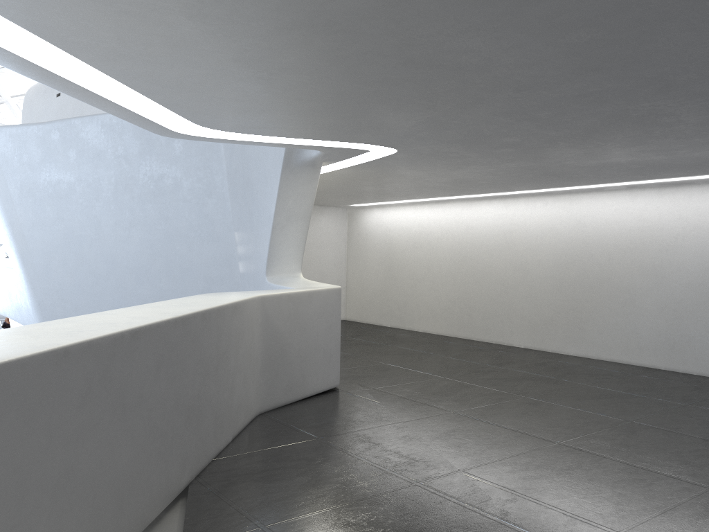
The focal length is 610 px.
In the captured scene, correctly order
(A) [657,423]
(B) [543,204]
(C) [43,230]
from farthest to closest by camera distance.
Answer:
(C) [43,230], (B) [543,204], (A) [657,423]

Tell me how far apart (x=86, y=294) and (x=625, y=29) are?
49.8 ft

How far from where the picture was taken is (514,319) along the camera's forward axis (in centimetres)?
1570

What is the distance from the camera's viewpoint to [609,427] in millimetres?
8293

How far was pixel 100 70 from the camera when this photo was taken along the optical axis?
16.7ft

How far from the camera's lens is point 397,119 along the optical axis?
726cm

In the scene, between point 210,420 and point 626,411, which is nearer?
point 210,420

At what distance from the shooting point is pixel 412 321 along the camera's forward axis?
61.0 ft

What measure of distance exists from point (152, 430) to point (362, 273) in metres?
15.5

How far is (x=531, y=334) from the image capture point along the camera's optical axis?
15.3m

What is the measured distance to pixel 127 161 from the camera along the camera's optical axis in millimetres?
15572

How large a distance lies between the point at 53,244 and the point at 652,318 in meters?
15.2

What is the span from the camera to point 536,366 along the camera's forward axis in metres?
12.9

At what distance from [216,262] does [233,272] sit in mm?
553

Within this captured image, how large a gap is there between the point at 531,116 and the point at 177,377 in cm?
477

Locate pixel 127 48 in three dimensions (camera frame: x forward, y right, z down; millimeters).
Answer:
(4569, -1692, -1615)

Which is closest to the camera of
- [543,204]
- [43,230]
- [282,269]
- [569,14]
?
[569,14]

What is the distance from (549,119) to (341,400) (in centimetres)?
512

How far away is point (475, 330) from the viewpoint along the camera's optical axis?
1668 centimetres

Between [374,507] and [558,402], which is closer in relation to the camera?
[374,507]

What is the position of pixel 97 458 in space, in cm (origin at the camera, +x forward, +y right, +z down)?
(423, -177, 132)

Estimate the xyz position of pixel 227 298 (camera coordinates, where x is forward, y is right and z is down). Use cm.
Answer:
(782, -162, 41)
